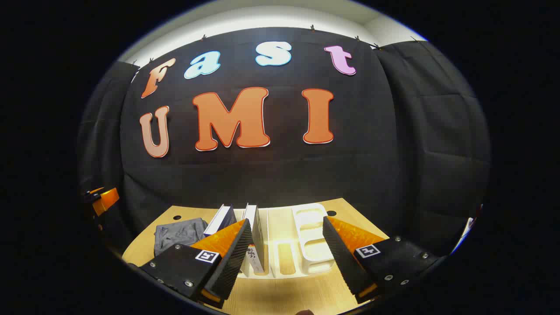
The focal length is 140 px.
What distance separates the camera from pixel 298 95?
0.61 m

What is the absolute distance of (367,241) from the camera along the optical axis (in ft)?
0.25

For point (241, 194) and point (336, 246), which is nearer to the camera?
point (336, 246)

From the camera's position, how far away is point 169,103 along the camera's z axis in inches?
20.24

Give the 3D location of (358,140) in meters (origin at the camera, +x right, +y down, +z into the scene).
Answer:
(0.430, -0.131, 0.683)

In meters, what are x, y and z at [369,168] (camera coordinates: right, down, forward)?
(0.537, 0.052, 0.723)

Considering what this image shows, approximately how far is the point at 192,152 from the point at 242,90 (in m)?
0.41

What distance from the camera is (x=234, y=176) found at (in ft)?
2.13

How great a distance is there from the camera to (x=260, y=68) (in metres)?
0.57

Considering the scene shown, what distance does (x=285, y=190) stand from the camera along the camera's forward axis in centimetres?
70.6

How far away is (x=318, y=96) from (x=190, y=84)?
0.69 metres

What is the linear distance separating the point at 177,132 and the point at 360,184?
105.9 cm

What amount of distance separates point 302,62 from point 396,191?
3.663 ft

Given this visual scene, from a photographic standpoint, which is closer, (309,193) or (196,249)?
(196,249)

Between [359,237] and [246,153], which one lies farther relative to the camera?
[246,153]

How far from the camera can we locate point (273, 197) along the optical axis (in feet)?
2.33

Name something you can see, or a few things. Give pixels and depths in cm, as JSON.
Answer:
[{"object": "white bookshelf", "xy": [306, 245], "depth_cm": 29.2}]

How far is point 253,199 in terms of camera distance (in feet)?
2.29
